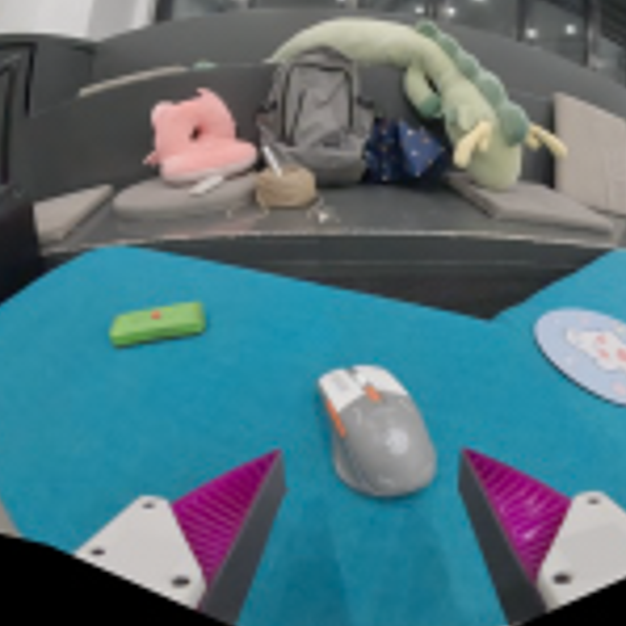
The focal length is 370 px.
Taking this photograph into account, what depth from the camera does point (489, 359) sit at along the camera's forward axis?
34.2cm

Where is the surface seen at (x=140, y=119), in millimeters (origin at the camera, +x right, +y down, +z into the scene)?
(-626, -655, 1034)

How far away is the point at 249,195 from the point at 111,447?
0.743m

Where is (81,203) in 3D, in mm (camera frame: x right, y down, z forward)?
(-682, -307, 863)

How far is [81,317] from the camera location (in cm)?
41.9

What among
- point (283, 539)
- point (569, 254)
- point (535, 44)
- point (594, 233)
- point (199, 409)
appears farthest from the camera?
point (535, 44)

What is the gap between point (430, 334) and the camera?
1.265 feet

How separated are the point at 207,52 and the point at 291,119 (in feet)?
3.233

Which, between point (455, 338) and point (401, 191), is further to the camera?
point (401, 191)

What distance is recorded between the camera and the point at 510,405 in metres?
0.283

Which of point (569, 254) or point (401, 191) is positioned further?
point (401, 191)

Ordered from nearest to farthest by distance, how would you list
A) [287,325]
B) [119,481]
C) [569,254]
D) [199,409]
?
[119,481], [199,409], [287,325], [569,254]

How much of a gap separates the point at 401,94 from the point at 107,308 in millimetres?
1082

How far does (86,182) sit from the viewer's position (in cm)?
111.2

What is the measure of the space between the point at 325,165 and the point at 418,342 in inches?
28.61

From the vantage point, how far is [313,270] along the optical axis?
2.378 feet

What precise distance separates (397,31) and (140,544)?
1354 millimetres

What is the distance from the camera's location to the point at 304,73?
2.934 feet

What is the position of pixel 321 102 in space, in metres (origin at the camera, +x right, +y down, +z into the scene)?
(0.002, -0.603, 0.938)

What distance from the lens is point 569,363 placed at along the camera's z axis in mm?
316

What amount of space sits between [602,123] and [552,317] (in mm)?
1338

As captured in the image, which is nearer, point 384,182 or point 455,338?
point 455,338

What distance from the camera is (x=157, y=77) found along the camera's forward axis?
3.178ft
